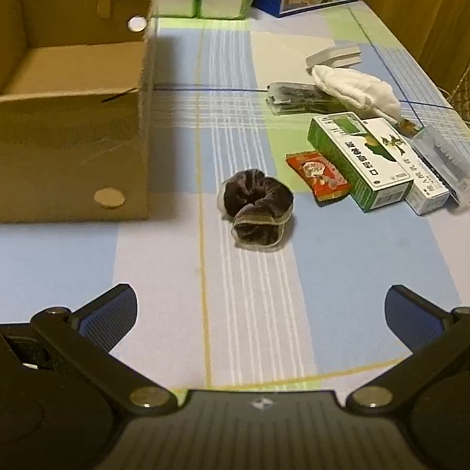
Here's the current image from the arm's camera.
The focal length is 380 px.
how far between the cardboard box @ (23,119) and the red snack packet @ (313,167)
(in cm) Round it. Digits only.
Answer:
26
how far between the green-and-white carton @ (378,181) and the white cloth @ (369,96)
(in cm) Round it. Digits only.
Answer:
13
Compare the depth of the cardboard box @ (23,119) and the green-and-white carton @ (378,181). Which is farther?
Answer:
green-and-white carton
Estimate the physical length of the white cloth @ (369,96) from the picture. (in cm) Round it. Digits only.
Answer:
12
